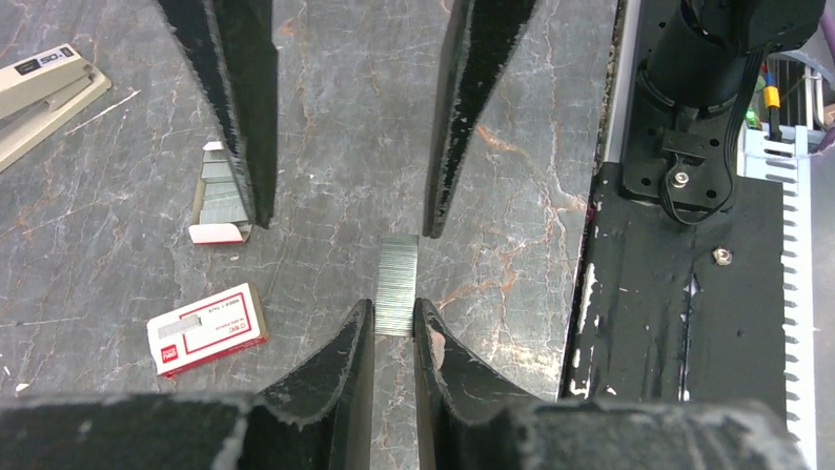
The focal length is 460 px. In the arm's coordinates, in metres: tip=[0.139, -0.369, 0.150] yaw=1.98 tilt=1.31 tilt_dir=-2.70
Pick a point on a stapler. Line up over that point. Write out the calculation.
Stapler: at (54, 81)
Spot straight below the gripper: (394, 310)
Error right in the picture ≈ -0.280 m
Error up in the picture ≈ 0.224 m
Picture right, in the arm's axes = (cos(yaw), sin(yaw)) = (cos(1.98), sin(1.98)) = (-0.398, 0.917)
Picture up, in the arm's axes = (-sin(yaw), cos(yaw)) = (-0.917, -0.398)
Move = error right × picture right + error up × picture up = -0.280 × (-0.398, 0.917) + 0.224 × (-0.917, -0.398) = (-0.094, -0.346) m
Target = tip + move = (0.139, -0.369) + (-0.094, -0.346) = (0.045, -0.715) m
Length of the move = √((-0.094)² + (-0.346)²) = 0.359 m
Lined up already (within 0.02 m)? 0.359 ≥ 0.02, so no
